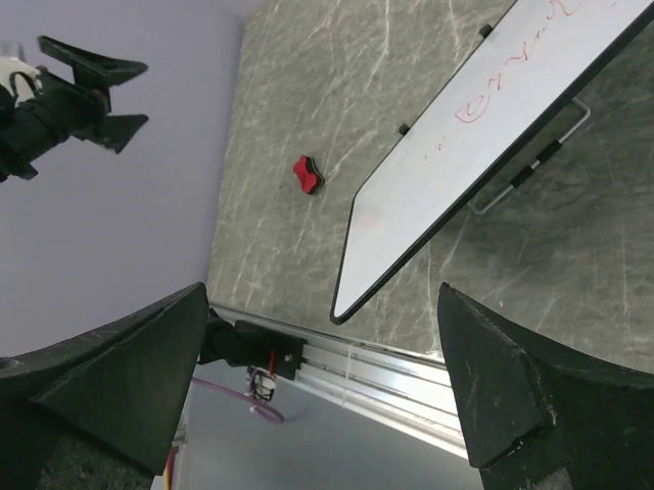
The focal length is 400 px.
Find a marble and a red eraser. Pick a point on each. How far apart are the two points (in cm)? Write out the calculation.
Marble: pixel (337, 71), depth ≈ 69.7 cm
Red eraser: pixel (310, 178), depth ≈ 67.5 cm
Gap across the image ≈ 19.5 cm
Depth gap = 69.7 − 67.5 = 2.2 cm
Total distance = √(gap across the image² + depth gap²) = √(19.5² + 2.2²) = 19.6 cm
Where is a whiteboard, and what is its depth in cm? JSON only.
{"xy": [548, 46], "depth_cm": 28.8}
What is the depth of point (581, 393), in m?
0.061
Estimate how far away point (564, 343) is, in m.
0.390
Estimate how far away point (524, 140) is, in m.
0.239
